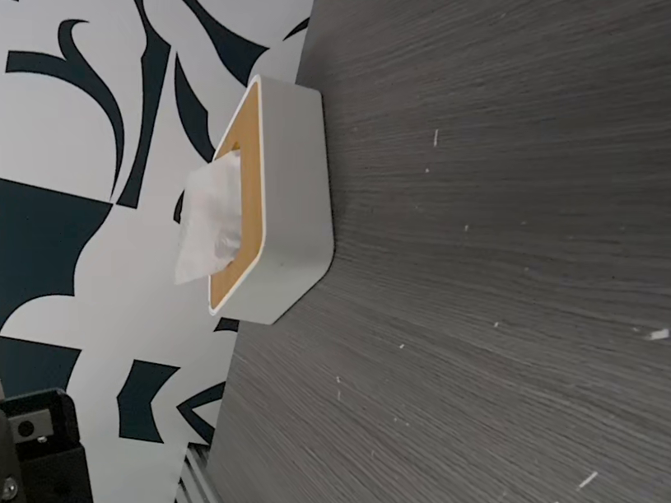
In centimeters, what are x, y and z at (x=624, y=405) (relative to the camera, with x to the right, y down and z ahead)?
(10.3, 5.8, 25.6)

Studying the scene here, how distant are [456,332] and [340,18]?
317 mm

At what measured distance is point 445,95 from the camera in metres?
0.397

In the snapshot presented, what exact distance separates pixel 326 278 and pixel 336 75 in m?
0.171

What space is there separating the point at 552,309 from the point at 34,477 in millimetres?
234

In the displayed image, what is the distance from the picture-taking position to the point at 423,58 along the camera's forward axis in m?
0.425

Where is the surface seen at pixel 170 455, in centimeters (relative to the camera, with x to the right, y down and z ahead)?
(-20.1, 24.3, 66.7)

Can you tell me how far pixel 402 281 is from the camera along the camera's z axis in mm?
386

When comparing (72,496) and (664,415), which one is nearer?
(72,496)

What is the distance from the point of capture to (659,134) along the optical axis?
27.9 centimetres

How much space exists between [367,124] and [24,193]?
356 mm

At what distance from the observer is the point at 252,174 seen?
48.7 cm

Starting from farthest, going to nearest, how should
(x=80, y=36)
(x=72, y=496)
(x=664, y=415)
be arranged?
(x=80, y=36)
(x=664, y=415)
(x=72, y=496)

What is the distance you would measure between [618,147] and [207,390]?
1.667 ft

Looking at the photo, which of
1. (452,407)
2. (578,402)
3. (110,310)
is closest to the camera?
(578,402)

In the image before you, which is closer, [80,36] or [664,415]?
[664,415]

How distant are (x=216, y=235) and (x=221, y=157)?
0.360ft

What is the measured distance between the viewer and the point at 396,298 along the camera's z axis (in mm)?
389

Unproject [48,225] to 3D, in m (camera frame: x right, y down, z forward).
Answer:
(-0.310, -0.034, 0.566)

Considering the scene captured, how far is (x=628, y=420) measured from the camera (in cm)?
25.3

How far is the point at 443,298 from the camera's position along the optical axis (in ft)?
1.160

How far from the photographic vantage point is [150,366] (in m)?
0.641
